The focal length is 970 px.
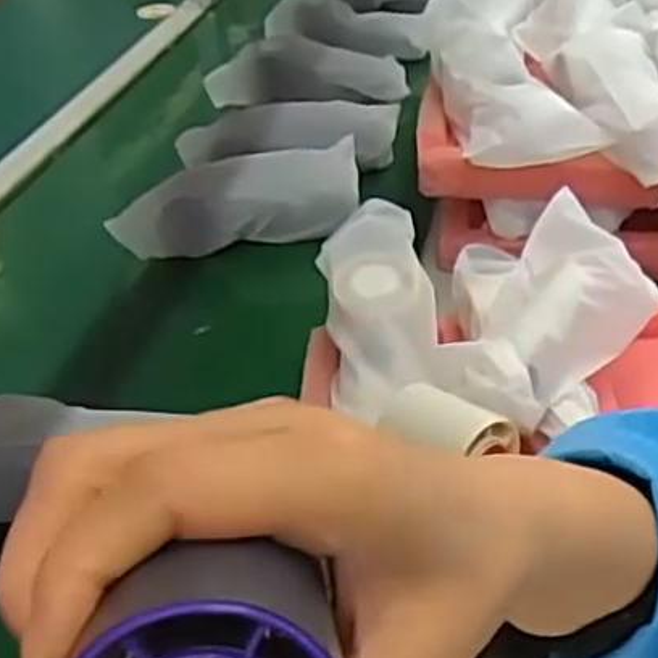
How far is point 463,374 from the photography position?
493 millimetres

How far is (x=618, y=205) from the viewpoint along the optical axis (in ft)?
2.215

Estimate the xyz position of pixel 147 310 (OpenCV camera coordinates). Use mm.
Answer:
(-145, -14, 794)

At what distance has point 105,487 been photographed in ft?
0.647

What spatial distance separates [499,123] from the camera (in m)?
0.643

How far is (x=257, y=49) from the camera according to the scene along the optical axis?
0.996m

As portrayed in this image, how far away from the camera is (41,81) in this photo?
1269 mm

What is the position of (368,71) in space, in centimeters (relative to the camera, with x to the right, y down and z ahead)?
(4.2, -26.6, 103.4)

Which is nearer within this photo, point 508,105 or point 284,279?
point 508,105

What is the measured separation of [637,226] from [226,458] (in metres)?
0.562

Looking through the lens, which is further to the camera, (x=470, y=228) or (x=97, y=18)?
(x=97, y=18)

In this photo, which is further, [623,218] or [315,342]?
[623,218]

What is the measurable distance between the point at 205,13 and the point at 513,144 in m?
0.745

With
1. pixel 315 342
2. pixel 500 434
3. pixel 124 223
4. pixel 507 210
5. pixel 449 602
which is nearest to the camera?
pixel 449 602

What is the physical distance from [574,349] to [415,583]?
320mm

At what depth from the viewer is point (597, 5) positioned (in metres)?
0.765

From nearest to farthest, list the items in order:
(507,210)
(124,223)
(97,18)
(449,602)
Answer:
(449,602)
(507,210)
(124,223)
(97,18)

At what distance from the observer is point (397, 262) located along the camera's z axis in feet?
1.947

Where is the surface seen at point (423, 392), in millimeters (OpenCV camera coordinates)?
(49, 33, 496)

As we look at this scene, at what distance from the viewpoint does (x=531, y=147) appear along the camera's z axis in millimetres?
636

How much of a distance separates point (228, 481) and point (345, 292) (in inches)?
15.43

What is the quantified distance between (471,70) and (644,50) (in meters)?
0.126

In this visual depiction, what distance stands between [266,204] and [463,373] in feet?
1.062
